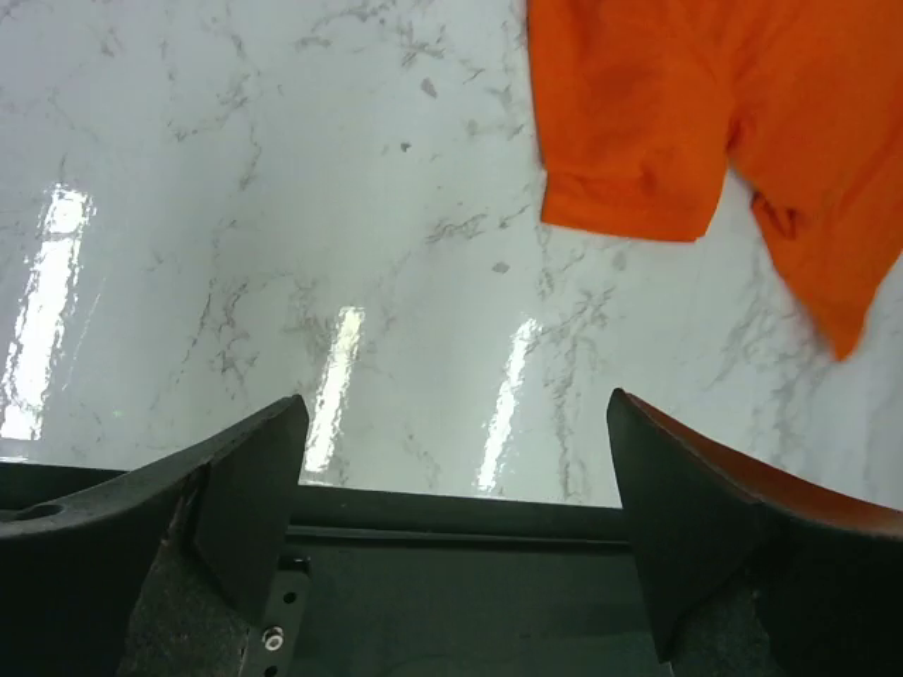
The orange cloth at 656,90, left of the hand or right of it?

Right.

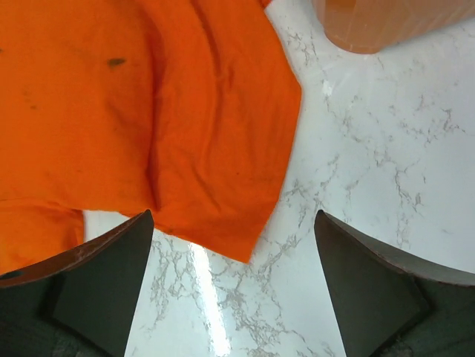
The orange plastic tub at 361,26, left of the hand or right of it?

Right.

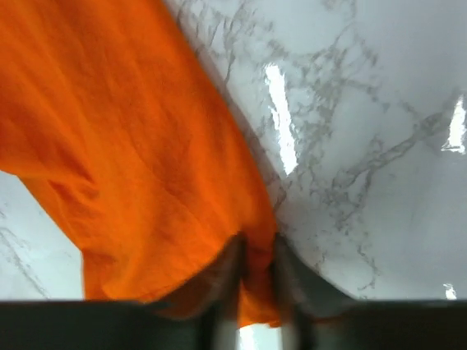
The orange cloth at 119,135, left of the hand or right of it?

Left.

